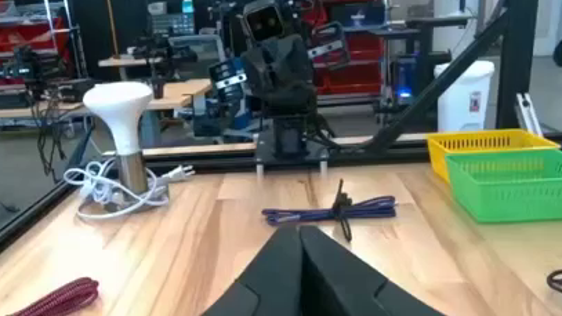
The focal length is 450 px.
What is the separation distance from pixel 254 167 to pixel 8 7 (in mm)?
4718

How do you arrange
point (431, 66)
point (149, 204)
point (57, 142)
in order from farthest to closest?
point (431, 66)
point (57, 142)
point (149, 204)

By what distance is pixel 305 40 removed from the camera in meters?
0.629

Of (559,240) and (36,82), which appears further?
(36,82)

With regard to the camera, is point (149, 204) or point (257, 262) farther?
point (149, 204)

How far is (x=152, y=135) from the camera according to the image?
225.7 centimetres

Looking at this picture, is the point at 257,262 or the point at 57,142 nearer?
the point at 257,262

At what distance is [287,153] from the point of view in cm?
76.9

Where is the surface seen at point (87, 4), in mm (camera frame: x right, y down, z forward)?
(-2012, -1591, 4581)

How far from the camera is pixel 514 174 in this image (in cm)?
61.9

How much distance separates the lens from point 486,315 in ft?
1.248

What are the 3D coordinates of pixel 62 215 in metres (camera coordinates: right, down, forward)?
(-0.314, 0.083, 0.624)

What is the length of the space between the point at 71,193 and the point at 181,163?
19.0cm

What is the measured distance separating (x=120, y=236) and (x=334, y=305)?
0.533m

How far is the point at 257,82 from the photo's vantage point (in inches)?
22.65

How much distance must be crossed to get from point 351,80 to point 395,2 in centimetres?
85.2

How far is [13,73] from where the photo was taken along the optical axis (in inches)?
82.07

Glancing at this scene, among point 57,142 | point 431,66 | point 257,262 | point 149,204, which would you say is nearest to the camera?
point 257,262

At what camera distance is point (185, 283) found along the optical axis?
0.445 metres

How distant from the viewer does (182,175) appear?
2.435 ft

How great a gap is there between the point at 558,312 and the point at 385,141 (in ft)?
1.371

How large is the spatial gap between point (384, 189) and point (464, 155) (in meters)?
0.118

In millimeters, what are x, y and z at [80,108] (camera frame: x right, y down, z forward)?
(-884, -219, 1935)
